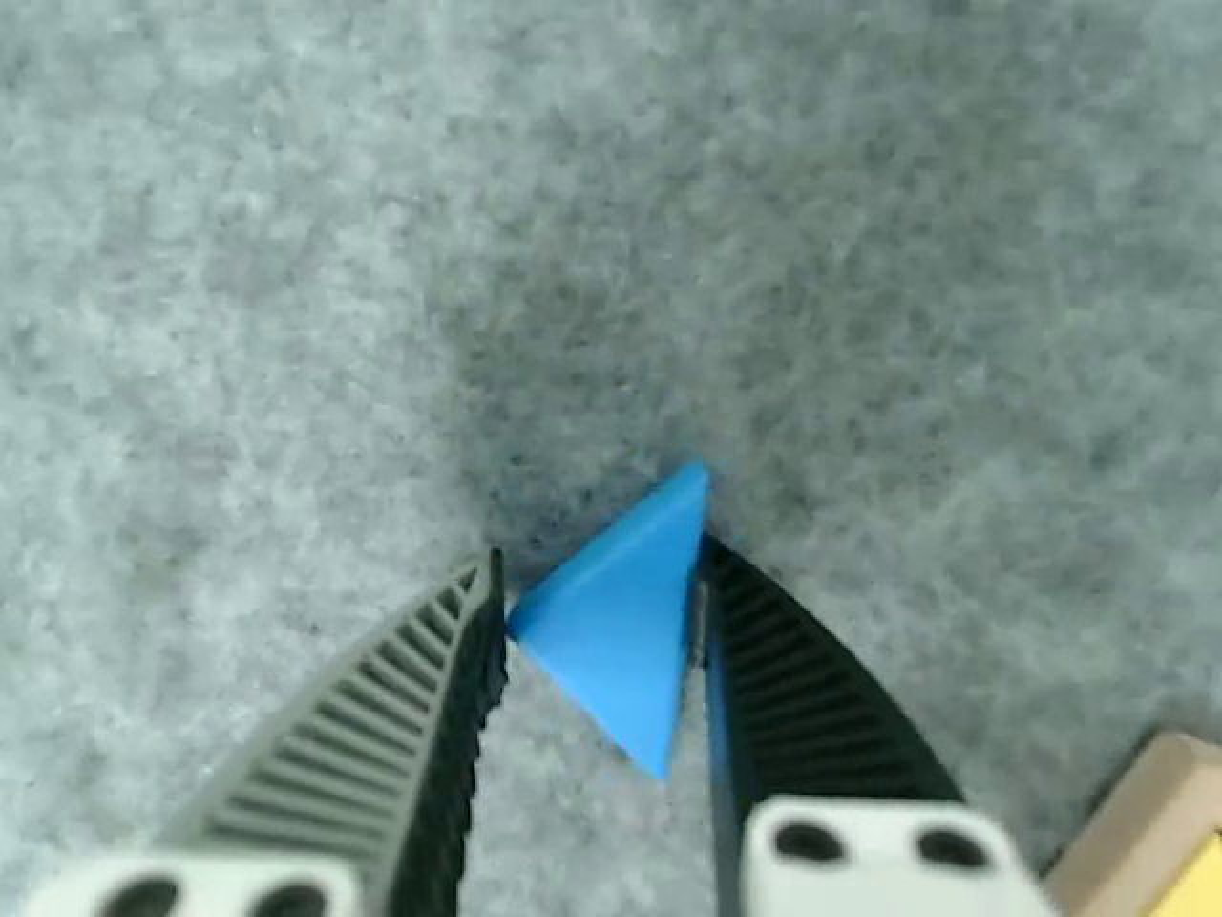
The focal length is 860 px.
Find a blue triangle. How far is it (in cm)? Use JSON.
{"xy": [623, 623], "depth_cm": 11.8}
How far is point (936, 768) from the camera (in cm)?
8.4
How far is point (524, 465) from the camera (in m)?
0.118
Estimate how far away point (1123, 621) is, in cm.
12.6
